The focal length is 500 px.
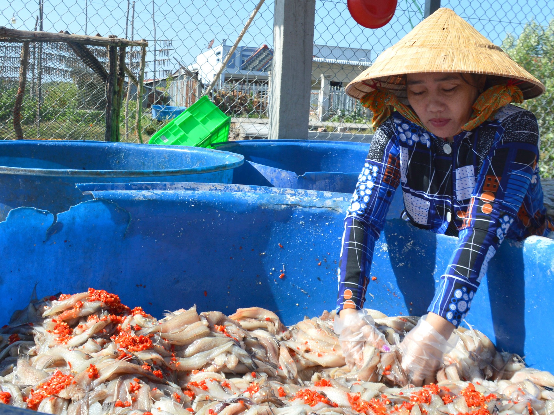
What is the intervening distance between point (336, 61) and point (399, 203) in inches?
167

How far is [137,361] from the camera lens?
162cm

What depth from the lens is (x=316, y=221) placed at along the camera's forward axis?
2338mm

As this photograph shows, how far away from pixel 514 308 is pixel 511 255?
21 centimetres

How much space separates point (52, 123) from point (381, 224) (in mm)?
5061

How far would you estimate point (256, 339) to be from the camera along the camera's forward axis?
6.68ft

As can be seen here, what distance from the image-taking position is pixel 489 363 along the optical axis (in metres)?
1.91

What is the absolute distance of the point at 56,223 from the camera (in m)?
2.13

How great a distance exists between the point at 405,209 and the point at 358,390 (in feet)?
3.00

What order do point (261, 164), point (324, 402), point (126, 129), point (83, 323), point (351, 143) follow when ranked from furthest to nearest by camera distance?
1. point (126, 129)
2. point (351, 143)
3. point (261, 164)
4. point (83, 323)
5. point (324, 402)

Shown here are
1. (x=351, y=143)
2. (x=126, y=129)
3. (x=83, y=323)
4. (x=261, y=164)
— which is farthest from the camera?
(x=126, y=129)

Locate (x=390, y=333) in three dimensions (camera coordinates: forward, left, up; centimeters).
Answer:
(196, -44, -49)

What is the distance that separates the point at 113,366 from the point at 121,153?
2529 mm

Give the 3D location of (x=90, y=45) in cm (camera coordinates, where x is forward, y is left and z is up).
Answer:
(448, 169, 148)

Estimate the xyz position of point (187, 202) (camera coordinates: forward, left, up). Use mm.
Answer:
(2257, 408, 22)

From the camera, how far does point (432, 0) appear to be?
4621 mm

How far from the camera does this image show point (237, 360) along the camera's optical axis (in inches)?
70.4

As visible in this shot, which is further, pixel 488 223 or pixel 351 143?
pixel 351 143

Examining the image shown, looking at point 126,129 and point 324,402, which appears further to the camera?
point 126,129

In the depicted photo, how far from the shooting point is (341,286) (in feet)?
6.42

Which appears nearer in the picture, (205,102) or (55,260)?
(55,260)

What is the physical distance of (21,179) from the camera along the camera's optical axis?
2393mm

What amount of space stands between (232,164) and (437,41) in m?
1.47
